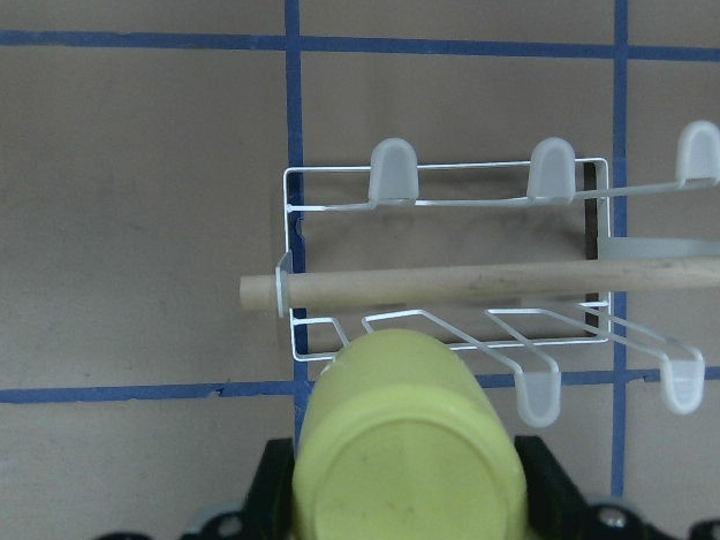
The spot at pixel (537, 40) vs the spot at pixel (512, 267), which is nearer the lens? the spot at pixel (512, 267)
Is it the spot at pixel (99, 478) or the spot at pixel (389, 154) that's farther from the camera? the spot at pixel (99, 478)
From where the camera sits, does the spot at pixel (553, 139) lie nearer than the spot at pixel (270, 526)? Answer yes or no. no
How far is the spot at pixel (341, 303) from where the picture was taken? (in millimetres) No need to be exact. approx. 205 mm
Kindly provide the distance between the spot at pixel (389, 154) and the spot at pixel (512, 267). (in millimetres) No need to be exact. approx. 67 mm
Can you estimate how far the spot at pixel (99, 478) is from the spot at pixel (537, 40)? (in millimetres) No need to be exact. approx. 433 mm
